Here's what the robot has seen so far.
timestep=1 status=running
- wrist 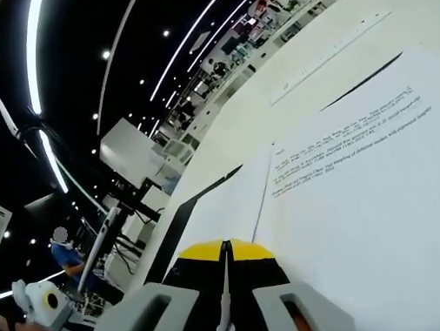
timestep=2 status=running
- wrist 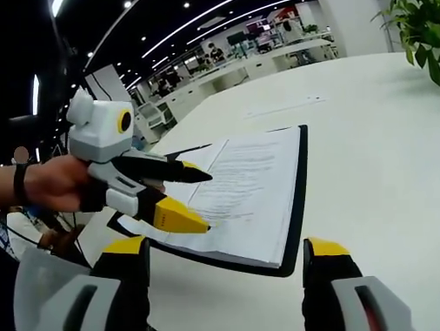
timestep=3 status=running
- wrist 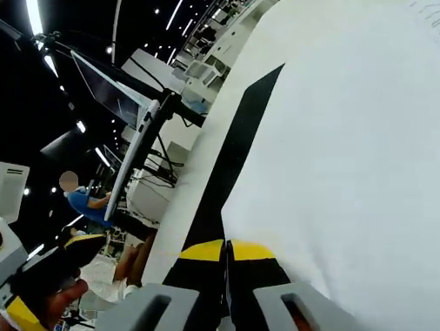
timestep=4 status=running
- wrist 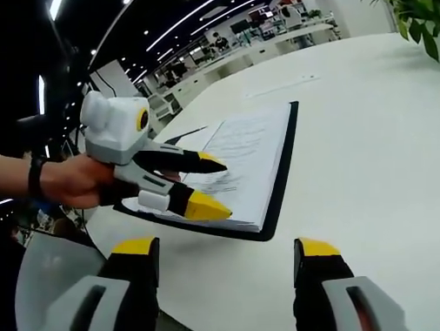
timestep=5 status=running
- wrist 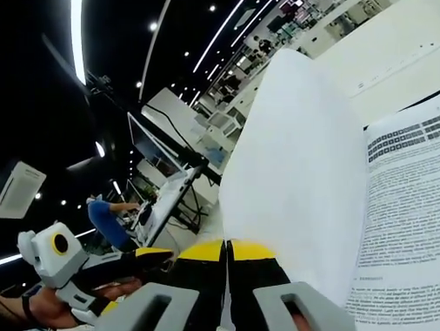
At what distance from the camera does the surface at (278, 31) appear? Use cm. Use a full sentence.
Measured from the camera, the surface at (278, 31) is 415.2 cm away.
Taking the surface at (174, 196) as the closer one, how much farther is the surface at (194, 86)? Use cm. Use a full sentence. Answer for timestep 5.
Along the optical axis, the surface at (194, 86) is offset behind the surface at (174, 196) by 486.4 cm.
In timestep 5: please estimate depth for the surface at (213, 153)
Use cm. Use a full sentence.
Relative to the camera, the surface at (213, 153) sits at a depth of 407.9 cm.
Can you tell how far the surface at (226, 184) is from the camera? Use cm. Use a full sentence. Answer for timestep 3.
From where the picture was taken, the surface at (226, 184) is about 21.4 cm away.
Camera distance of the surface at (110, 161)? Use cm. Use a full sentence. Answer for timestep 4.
The z-distance from the camera to the surface at (110, 161) is 17.6 cm.
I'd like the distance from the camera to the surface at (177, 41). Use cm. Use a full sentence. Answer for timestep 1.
The surface at (177, 41) lies at roughly 404.2 cm from the camera.
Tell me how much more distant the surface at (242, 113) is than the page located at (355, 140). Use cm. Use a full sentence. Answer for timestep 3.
The camera's distance to the surface at (242, 113) is greater than its distance to the page located at (355, 140) by 18.8 cm.
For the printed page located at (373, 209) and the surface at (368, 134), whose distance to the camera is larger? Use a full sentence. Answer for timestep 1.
Between the printed page located at (373, 209) and the surface at (368, 134), the greater distance from the camera belongs to the surface at (368, 134).
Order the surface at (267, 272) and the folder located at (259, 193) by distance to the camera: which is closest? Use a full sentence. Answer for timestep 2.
Looking at the surface at (267, 272) and the folder located at (259, 193), what sits nearer the lens is the surface at (267, 272).
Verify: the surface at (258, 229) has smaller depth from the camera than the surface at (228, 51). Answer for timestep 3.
Yes.
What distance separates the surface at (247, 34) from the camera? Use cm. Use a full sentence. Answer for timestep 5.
The surface at (247, 34) has a depth from the camera of 477.1 cm.
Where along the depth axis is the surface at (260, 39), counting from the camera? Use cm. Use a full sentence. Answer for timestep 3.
The range from the camera to the surface at (260, 39) is 43.9 cm.
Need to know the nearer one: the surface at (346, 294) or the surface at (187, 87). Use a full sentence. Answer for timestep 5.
Of the surface at (346, 294) and the surface at (187, 87), the lower depth value goes to the surface at (346, 294).
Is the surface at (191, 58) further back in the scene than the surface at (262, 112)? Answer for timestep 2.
Yes.
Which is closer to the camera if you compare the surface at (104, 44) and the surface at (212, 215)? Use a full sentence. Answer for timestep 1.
Comparing how far the surface at (104, 44) and the surface at (212, 215) are from the camera, the nearer is the surface at (212, 215).
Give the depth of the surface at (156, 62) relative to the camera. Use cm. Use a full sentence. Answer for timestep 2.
Relative to the camera, the surface at (156, 62) sits at a depth of 498.9 cm.
